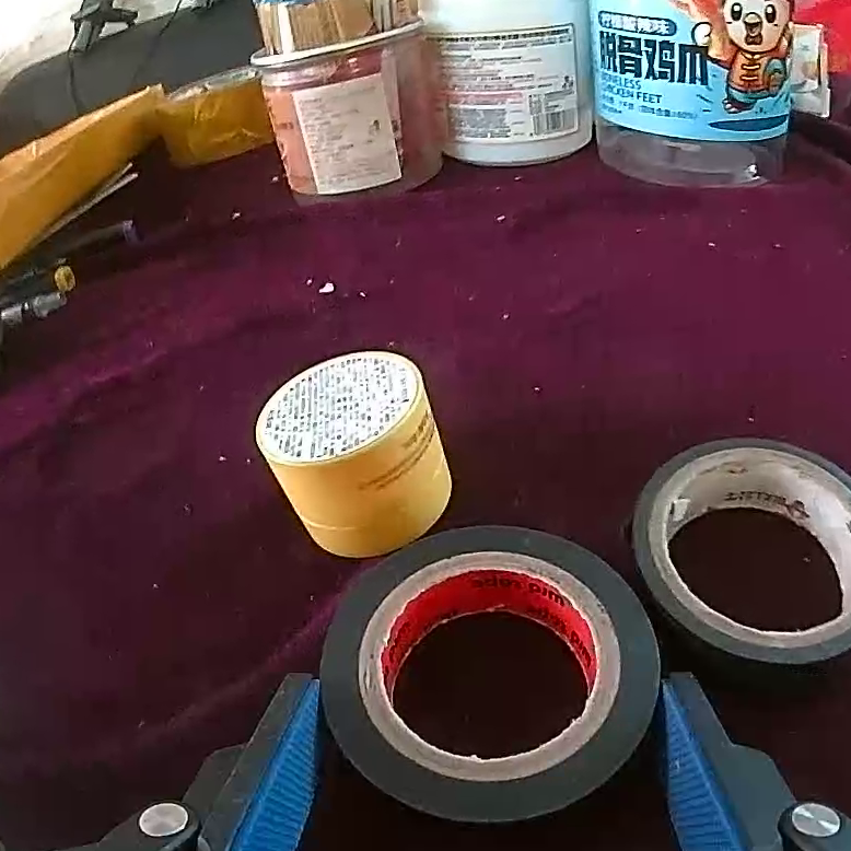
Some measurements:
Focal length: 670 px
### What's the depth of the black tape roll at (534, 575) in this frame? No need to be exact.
approximately 0.13 meters

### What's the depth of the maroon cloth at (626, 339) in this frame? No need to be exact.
approximately 0.21 meters

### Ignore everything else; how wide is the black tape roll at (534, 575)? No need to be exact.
approximately 0.06 meters

